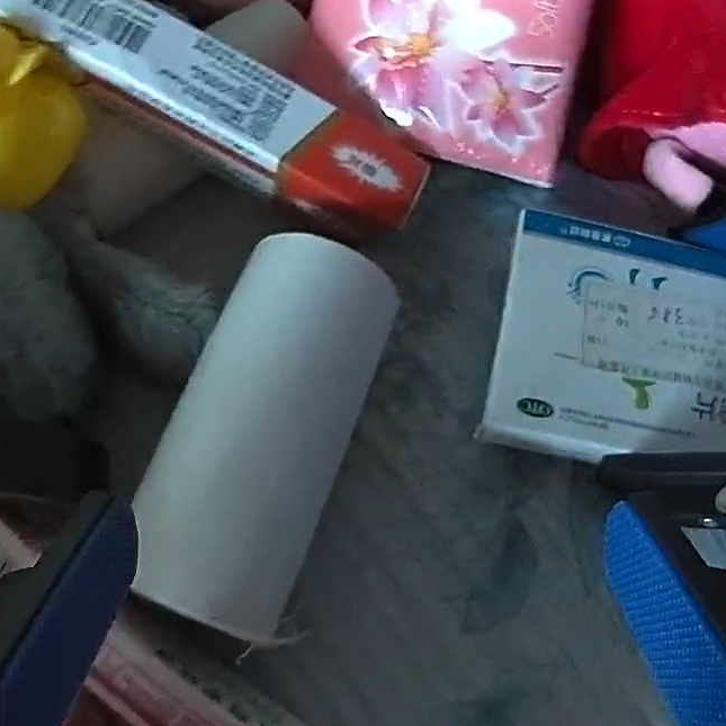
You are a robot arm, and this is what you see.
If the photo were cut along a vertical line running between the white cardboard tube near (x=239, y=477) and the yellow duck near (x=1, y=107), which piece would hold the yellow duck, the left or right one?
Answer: Left.
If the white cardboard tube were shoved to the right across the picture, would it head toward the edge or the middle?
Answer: The middle.
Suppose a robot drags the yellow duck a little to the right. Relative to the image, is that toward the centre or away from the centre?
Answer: Toward the centre.
